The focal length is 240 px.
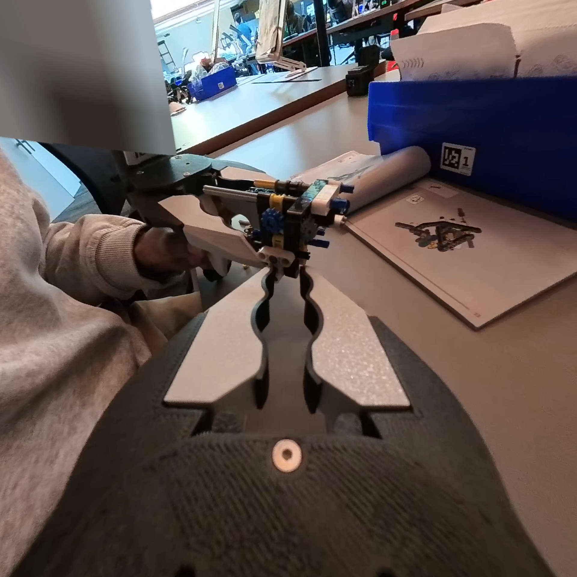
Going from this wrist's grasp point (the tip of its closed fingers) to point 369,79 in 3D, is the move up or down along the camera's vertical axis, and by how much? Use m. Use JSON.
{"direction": "up", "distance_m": 0.544}

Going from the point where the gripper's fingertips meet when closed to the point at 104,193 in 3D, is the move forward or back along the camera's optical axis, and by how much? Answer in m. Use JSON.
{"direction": "forward", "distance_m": 0.808}

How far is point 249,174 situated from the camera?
0.703ft

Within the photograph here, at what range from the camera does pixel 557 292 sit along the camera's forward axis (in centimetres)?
17.2

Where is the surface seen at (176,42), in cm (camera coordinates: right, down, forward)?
(-193.2, -422.8, 416.6)

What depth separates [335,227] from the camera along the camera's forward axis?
30.4 cm

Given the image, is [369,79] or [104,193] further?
[104,193]

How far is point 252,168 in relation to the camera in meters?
0.224

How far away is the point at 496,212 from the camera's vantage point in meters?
0.235

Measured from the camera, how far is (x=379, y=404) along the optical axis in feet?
0.208

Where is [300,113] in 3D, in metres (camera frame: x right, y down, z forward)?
(0.037, -0.521, 0.721)

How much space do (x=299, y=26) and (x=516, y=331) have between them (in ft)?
16.917

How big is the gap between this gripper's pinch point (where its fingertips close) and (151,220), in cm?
11.0

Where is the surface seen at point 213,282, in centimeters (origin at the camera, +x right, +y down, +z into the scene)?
(-9.2, -0.7, 29.8)

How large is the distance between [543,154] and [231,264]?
0.300 meters

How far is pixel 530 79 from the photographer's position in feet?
0.590

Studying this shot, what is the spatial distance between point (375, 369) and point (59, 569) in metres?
0.073

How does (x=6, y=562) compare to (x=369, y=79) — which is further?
(x=369, y=79)

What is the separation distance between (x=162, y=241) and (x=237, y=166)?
105 mm

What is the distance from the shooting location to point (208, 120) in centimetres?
96.0

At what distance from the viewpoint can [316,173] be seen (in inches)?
16.01

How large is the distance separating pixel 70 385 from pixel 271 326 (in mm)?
154

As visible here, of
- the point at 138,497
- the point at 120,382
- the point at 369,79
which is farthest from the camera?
the point at 369,79

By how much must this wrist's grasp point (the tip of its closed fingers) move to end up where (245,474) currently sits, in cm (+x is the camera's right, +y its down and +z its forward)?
(-0.8, 5.1, -10.6)

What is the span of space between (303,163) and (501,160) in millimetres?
314

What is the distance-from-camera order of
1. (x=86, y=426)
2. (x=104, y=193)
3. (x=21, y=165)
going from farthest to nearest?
1. (x=21, y=165)
2. (x=104, y=193)
3. (x=86, y=426)
